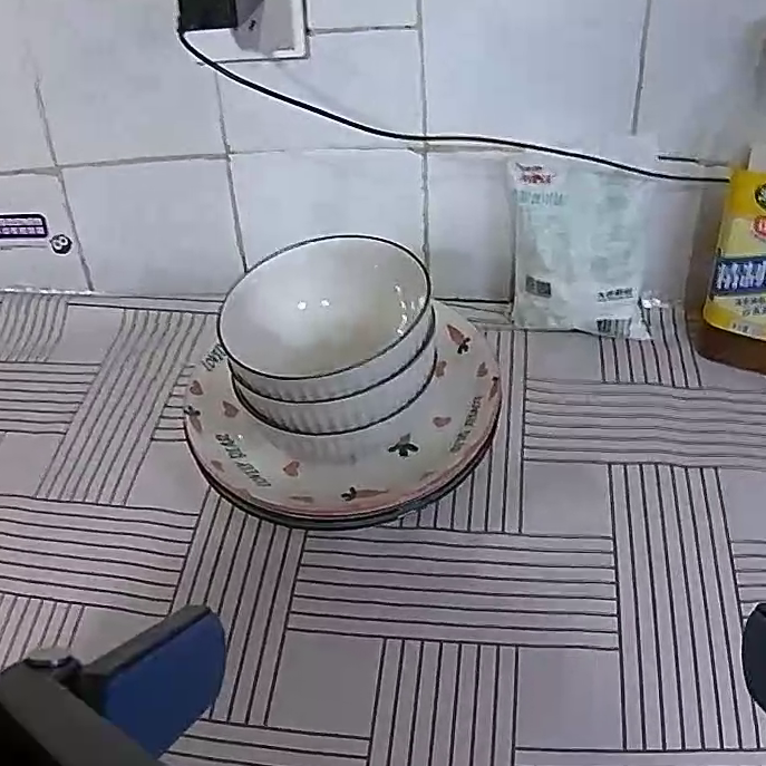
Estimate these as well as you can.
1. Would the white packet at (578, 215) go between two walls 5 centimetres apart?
No.
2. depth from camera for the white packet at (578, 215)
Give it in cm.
56.8 centimetres.
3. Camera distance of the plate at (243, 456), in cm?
50.0 centimetres.
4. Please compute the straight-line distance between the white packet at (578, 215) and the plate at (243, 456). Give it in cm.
28.0 centimetres.
